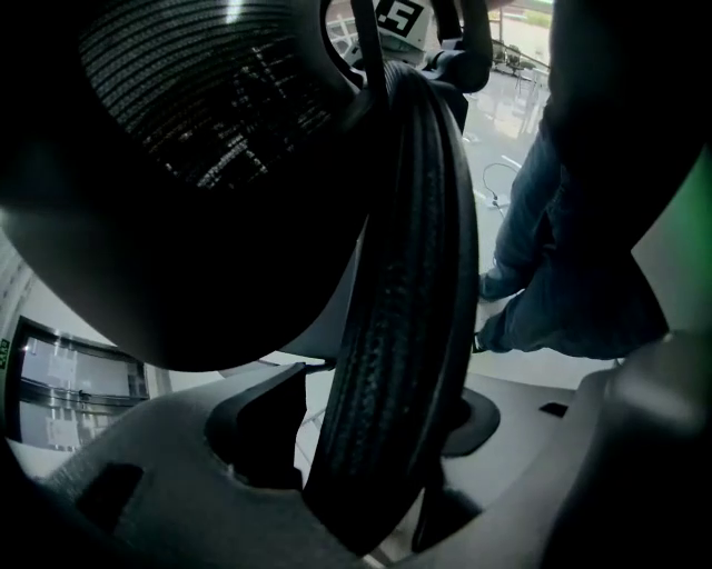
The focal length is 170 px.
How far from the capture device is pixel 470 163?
118.5 centimetres

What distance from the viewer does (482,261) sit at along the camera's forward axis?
92.4cm

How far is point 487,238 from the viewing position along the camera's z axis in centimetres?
95.0

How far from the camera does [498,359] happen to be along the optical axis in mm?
711
